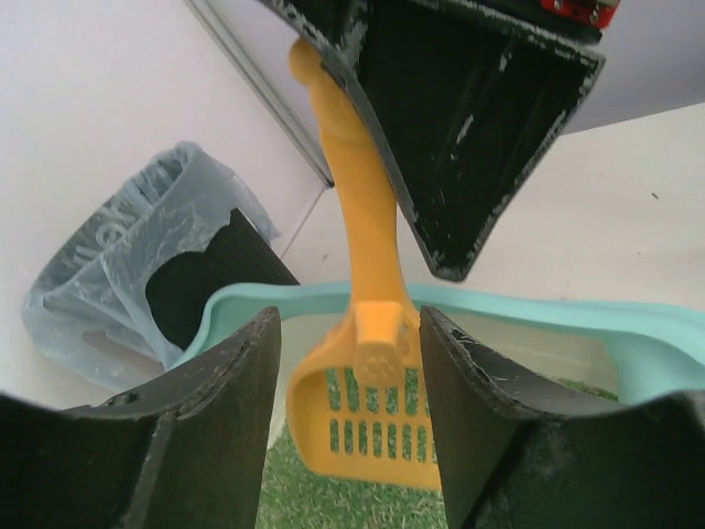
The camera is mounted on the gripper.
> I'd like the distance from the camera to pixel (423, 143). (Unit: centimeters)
~12.3 centimeters
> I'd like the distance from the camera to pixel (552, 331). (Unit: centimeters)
~27.6 centimeters
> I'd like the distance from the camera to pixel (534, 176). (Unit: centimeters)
~55.7 centimeters
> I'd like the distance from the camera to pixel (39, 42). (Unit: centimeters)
~53.4 centimeters
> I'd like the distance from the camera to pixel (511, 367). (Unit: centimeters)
~9.2 centimeters
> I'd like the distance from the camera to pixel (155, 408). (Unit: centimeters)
~6.8 centimeters
